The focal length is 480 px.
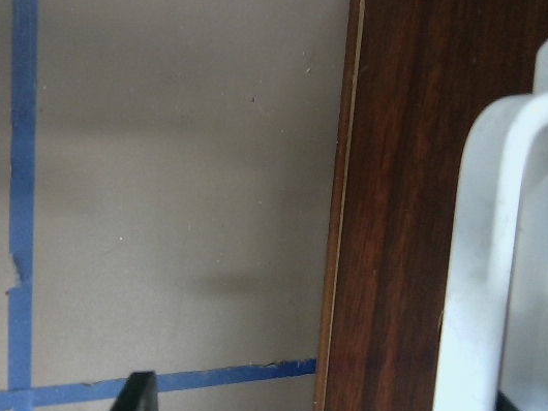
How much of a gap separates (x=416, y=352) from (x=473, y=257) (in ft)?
0.309

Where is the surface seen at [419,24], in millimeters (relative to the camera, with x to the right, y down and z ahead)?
(65, -81, 213)

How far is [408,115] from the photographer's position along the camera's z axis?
0.217 meters

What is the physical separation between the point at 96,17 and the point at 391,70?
0.460ft

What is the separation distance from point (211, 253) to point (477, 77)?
0.497 ft

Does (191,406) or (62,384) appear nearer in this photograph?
(62,384)

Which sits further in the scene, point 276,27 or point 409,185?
point 276,27

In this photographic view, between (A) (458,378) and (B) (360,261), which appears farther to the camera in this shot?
(B) (360,261)

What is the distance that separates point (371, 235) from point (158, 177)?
11.1 centimetres

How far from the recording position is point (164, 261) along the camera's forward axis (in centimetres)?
24.5

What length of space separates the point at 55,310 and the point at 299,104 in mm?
163

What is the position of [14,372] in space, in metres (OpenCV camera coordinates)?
(-0.122, 0.079, 0.223)

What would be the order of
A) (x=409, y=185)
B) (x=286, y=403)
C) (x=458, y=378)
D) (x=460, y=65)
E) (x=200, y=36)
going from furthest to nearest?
(x=286, y=403) → (x=200, y=36) → (x=409, y=185) → (x=460, y=65) → (x=458, y=378)

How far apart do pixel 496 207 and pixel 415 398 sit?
11.5cm

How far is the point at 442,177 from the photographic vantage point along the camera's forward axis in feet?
0.646

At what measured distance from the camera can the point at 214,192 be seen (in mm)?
251

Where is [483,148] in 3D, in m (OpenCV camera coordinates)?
(0.058, -0.016, 0.133)

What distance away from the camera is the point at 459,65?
19.0 cm

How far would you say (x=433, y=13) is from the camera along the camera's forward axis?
0.204 m

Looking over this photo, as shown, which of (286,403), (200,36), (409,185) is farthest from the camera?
(286,403)

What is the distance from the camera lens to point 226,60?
9.60 inches

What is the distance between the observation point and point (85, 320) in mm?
233

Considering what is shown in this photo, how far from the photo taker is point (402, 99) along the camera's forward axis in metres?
0.222
